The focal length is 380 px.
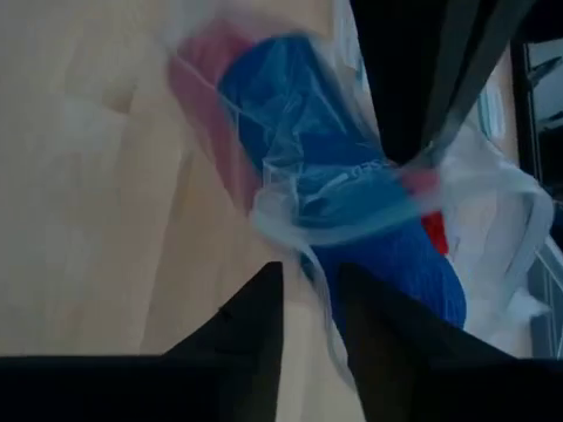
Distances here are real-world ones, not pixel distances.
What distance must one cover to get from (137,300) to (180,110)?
0.459ft

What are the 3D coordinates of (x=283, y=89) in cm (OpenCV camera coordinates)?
(0.1, -4.4, 13.9)

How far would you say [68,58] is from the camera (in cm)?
24.9

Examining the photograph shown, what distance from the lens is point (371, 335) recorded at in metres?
0.080

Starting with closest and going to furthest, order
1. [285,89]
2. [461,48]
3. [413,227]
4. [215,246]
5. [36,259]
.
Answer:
[461,48] → [413,227] → [285,89] → [36,259] → [215,246]

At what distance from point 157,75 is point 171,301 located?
16.4cm

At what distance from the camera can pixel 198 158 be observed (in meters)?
0.284

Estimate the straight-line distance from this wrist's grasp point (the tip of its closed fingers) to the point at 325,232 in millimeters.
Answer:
18

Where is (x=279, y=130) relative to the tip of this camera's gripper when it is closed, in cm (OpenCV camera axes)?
(-0.9, -4.8, 2.8)

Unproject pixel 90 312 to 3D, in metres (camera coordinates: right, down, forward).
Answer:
(-0.115, 0.061, 0.225)

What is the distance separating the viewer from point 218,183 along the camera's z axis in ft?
0.947

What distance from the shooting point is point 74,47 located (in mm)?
252

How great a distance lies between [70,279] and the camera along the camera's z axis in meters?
0.223

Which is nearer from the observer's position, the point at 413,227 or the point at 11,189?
the point at 413,227

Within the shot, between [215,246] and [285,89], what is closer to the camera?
[285,89]

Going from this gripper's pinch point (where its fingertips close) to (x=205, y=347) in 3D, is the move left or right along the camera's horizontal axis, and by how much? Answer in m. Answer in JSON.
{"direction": "left", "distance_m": 0.020}

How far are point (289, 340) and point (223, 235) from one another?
0.095m

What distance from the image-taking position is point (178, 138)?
0.279 meters

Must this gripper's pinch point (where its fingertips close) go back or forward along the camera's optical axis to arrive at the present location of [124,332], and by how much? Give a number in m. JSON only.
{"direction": "forward", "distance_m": 0.123}

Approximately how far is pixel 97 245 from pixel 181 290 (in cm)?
6.1

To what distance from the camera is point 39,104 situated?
0.767ft

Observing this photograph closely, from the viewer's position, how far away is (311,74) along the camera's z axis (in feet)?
0.451

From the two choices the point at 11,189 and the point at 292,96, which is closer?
the point at 292,96

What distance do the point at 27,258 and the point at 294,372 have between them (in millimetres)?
197

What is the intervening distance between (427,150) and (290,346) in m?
0.227

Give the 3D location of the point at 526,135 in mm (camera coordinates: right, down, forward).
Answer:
(353, -109, 553)

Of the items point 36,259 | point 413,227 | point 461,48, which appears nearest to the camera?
point 461,48
